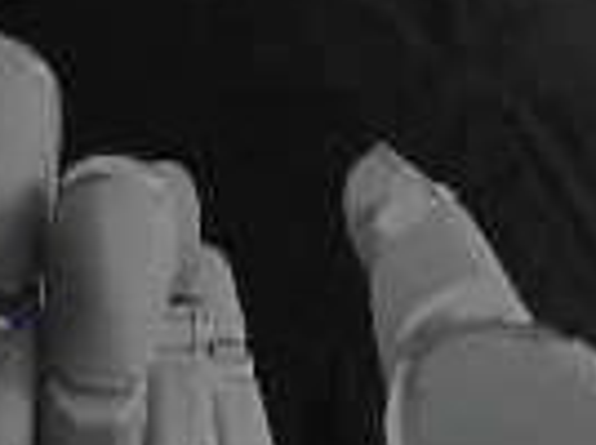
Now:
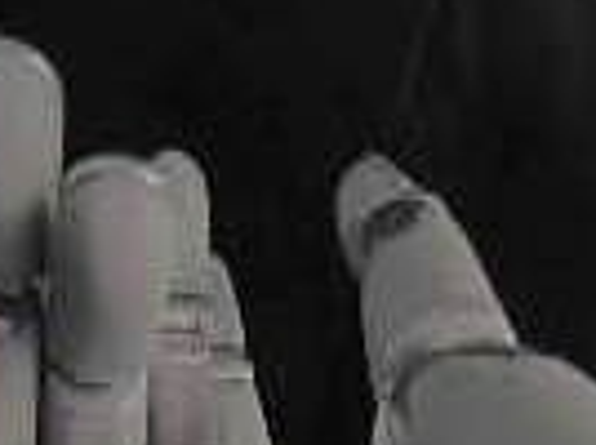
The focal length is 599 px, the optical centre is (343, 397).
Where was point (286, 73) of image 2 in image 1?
[263, 223]
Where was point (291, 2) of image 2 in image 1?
[281, 158]
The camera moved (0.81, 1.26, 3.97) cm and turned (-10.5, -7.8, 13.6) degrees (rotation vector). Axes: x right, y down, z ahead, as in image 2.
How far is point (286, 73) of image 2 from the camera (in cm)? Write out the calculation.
In image 1: (263, 223)
Lens distortion: too large to triangulate
Depth ~ 59.6 cm
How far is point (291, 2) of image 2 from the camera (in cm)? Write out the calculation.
In image 1: (281, 158)
Lens distortion: too large to triangulate
Depth ~ 60.7 cm
